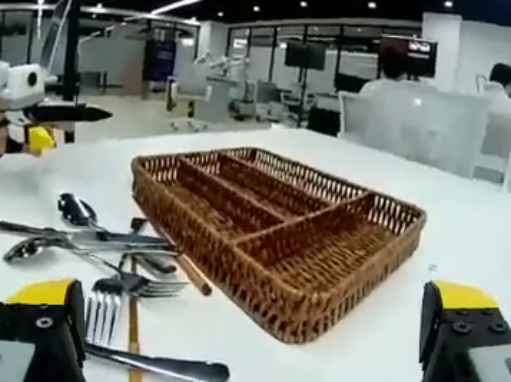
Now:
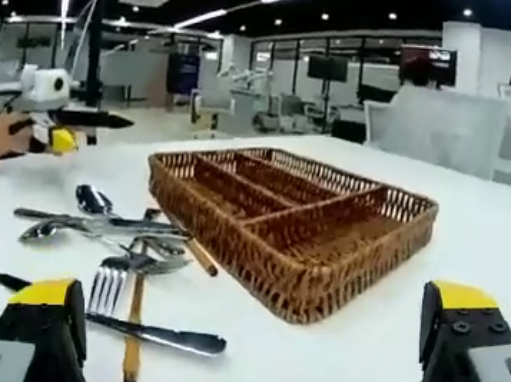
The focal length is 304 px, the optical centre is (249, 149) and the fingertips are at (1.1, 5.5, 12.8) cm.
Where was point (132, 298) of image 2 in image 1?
[128, 325]
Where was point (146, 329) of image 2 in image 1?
[147, 360]
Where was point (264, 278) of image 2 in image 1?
[260, 299]
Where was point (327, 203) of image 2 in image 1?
[317, 215]
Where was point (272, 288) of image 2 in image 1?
[269, 310]
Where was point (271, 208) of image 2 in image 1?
[261, 219]
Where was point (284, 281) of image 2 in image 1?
[282, 304]
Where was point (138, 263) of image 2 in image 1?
[131, 285]
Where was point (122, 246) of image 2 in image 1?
[111, 265]
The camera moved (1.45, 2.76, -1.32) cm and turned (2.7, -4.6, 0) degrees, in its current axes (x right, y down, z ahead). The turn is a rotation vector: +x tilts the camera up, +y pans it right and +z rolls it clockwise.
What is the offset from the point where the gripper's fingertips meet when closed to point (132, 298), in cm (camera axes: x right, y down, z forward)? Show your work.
Same point in image 1: (128, 325)
Lens distortion: too large to triangulate
Depth by eye ≈ 21.2 cm
Right of the camera ≈ -9.6 cm
Down from the camera ≈ 12.2 cm
Offset = (right, down, depth) - fingertips = (-9.6, 12.2, 21.2) - (1.1, 5.5, 12.8) = (-10.7, 6.7, 8.4) cm
Between the fingers? no
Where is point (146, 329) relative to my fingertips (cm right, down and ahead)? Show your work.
Same point in image 1: (147, 360)
Lens distortion: too large to triangulate
Depth by eye ≈ 16.7 cm
Right of the camera ≈ -6.8 cm
Down from the camera ≈ 12.0 cm
Offset = (right, down, depth) - fingertips = (-6.8, 12.0, 16.7) - (1.1, 5.5, 12.8) = (-7.9, 6.5, 3.9) cm
Between the fingers? no
